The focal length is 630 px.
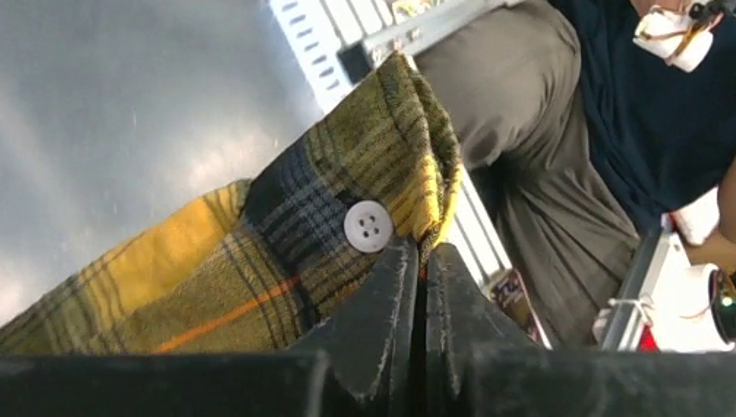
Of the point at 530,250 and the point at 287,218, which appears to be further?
the point at 530,250

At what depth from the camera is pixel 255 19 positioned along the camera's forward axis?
17.44 inches

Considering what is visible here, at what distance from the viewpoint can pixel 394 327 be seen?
90 mm

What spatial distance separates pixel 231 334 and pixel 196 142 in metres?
0.26

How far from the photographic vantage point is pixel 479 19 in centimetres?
59.8

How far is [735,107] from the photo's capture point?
0.73 meters

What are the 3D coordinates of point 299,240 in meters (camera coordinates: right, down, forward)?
(-0.016, 0.008, 0.156)

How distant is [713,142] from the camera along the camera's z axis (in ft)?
2.49

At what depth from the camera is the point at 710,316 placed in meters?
0.79

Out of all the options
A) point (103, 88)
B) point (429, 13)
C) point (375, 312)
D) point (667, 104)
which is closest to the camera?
point (375, 312)

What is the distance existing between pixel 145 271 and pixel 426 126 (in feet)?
0.29

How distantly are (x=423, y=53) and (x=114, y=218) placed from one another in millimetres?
301

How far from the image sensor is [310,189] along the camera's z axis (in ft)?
0.52

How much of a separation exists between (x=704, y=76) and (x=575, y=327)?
0.37 m

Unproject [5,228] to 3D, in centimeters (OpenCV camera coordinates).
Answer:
(-17.1, 0.9, 31.7)

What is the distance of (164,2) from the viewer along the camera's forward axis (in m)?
0.40

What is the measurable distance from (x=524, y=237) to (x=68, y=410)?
2.864 ft

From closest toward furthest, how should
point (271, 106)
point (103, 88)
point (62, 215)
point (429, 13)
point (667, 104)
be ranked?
1. point (62, 215)
2. point (103, 88)
3. point (271, 106)
4. point (429, 13)
5. point (667, 104)

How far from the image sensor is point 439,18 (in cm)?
55.1

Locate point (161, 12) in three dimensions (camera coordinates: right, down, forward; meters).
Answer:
(-0.126, -0.121, 0.395)

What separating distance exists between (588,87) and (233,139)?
1.797 feet

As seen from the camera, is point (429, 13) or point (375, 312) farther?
point (429, 13)

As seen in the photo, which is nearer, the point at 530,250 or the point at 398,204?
the point at 398,204
